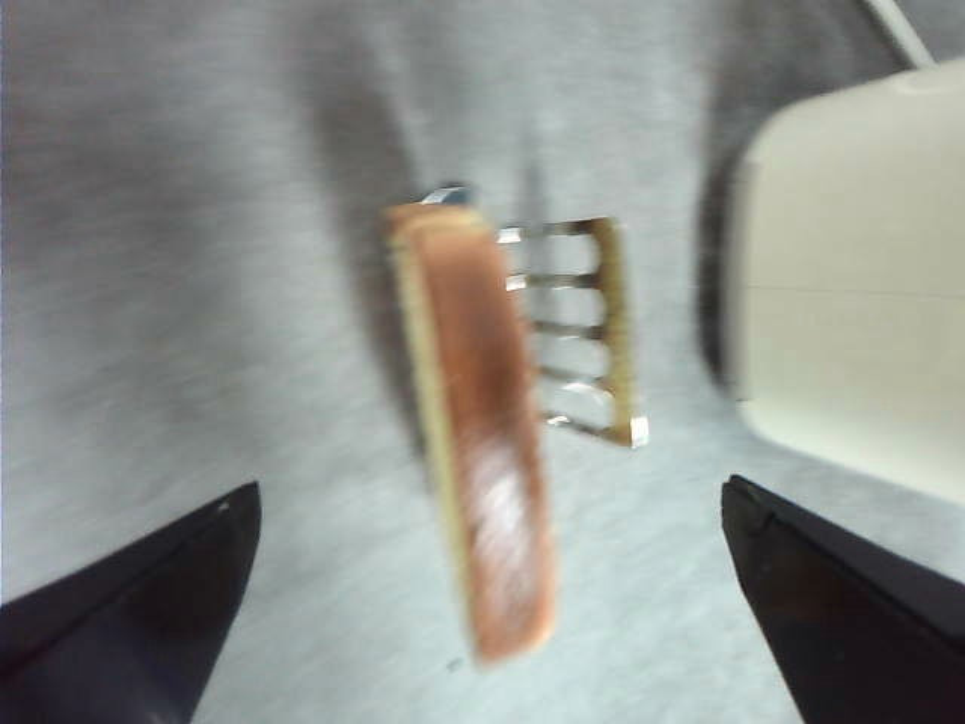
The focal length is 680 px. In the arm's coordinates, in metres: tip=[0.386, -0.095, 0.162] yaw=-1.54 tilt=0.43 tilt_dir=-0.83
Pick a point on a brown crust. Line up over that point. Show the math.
Brown crust: at (480, 335)
Spot straight below the gripper: (484, 513)
Error right in the picture ≈ 0.000 m
Error up in the picture ≈ 0.034 m
Picture right, in the arm's axes = (cos(yaw), sin(yaw)) = (cos(-1.54), sin(-1.54)) = (0.031, -1.000)
Picture up, in the arm's axes = (-sin(yaw), cos(yaw)) = (1.000, 0.031)
Move = error right · picture right + error up · picture up = 0.000 · (0.031, -1.000) + 0.034 · (1.000, 0.031) = (0.034, 0.001) m
Goal = tip + move = (0.386, -0.095) + (0.034, 0.001) = (0.420, -0.094) m
Length of the move = √(0.034² + 0.001²) = 0.034 m
Lined up before moving (within 0.02 m)? 0.034 ≥ 0.02, so no
